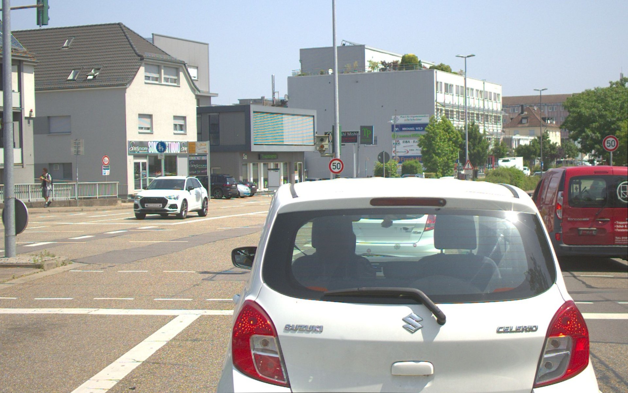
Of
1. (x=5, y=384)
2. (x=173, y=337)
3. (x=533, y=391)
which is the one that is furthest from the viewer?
(x=173, y=337)

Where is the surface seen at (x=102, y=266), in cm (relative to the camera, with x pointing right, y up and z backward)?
(-362, -126, -1933)

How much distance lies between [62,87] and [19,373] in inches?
2769

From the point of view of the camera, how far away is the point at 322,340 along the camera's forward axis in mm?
4389

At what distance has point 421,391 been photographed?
14.3ft

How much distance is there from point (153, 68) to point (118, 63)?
2.43 meters

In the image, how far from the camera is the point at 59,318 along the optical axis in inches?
483

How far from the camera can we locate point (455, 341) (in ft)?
14.3

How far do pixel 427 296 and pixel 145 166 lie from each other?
72501mm

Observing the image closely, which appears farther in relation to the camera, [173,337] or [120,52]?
[120,52]

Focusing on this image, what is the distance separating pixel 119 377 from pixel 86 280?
827 centimetres

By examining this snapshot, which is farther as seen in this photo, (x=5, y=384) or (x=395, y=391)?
(x=5, y=384)

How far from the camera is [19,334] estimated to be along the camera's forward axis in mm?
10928

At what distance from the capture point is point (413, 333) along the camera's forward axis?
13.7 feet

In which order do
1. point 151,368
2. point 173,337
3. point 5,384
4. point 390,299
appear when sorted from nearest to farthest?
point 390,299
point 5,384
point 151,368
point 173,337

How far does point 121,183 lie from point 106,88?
15.9 metres

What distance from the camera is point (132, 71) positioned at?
76.4 m

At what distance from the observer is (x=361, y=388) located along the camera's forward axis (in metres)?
4.38

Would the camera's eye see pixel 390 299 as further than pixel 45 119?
No

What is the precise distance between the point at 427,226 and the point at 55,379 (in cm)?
487

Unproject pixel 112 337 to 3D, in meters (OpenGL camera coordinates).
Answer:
(-1.92, -1.39, -10.82)

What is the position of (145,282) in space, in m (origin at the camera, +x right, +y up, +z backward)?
(-2.44, -1.31, -16.41)

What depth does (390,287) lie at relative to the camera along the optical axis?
4731mm
